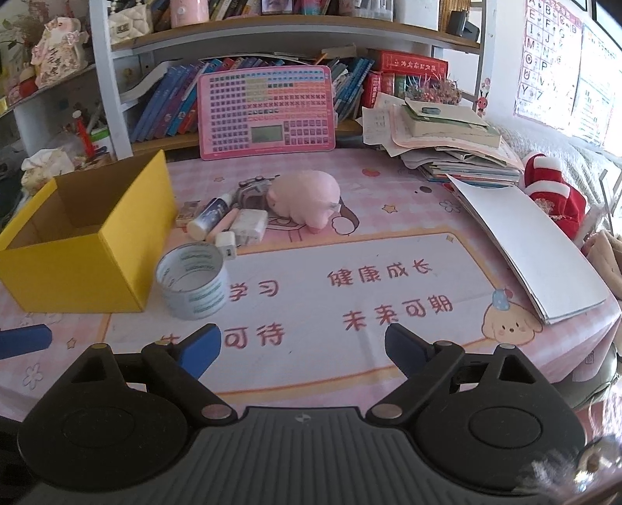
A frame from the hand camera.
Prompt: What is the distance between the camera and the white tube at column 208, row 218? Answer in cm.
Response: roughly 39.1 cm

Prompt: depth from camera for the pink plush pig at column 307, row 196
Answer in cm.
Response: roughly 38.4 cm

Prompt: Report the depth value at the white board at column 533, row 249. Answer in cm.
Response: roughly 35.1 cm

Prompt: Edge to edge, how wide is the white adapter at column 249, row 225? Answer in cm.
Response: roughly 4.9 cm

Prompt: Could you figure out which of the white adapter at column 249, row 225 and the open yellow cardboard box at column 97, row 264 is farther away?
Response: the white adapter

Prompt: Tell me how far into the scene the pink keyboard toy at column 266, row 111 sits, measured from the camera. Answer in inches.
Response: roughly 23.5 in

